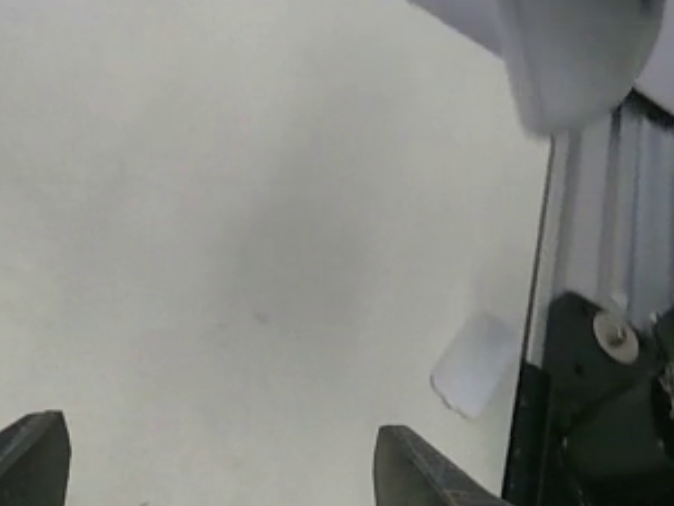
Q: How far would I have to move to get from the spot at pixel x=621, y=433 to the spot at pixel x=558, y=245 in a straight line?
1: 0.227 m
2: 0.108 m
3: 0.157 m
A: 3
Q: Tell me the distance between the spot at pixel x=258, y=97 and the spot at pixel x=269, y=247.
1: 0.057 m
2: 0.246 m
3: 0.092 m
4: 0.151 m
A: 3
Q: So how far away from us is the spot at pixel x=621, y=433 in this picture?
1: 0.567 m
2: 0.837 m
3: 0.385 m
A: 3
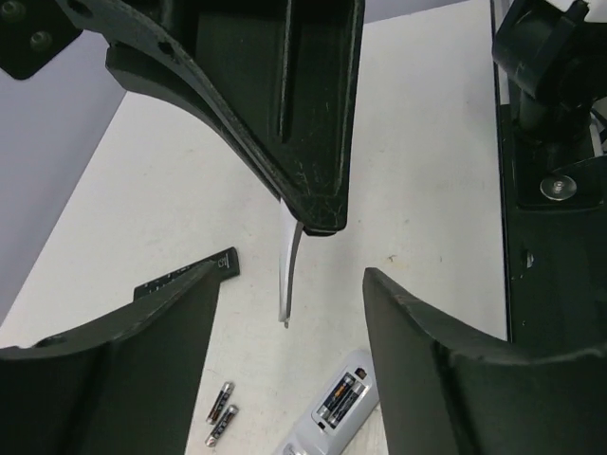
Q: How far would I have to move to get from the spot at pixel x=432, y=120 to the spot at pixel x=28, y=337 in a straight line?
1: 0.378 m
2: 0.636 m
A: 2
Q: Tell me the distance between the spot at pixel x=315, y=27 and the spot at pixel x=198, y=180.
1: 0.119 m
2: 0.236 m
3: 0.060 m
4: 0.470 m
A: 4
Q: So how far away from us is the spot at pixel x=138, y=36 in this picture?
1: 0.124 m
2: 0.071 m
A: 1
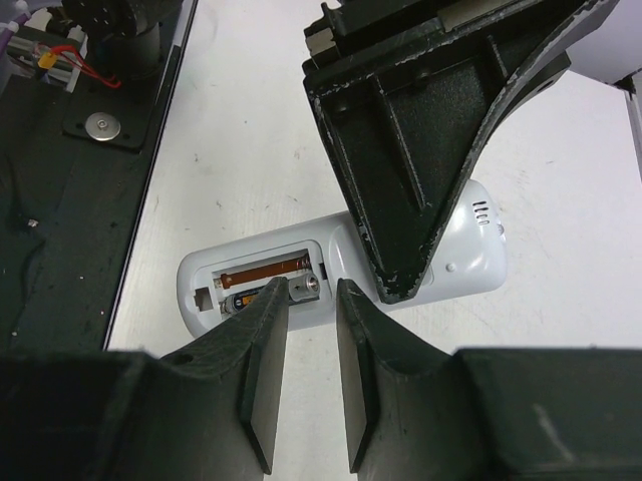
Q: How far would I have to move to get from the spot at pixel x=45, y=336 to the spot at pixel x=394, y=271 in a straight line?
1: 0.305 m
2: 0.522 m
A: 1
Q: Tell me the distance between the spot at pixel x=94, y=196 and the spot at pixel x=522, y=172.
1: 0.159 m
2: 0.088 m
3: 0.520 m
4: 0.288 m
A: 3
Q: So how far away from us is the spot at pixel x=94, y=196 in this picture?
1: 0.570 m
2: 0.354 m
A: 2
